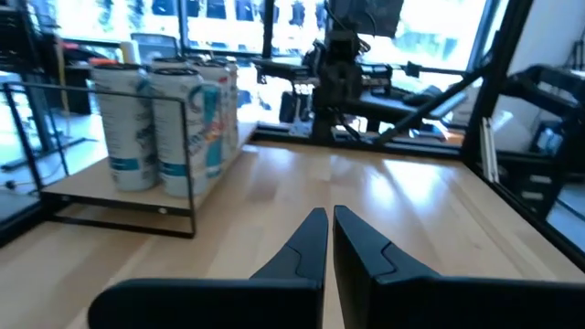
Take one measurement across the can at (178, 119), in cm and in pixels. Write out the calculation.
True size: about 15.2 cm
Endpoints: (176, 68), (183, 196)
Size in the image = sqrt((183 - 176)^2 + (196 - 68)^2) = 128 px
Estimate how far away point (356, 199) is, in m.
0.503
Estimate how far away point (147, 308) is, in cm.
3.6
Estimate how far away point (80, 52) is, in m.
2.320
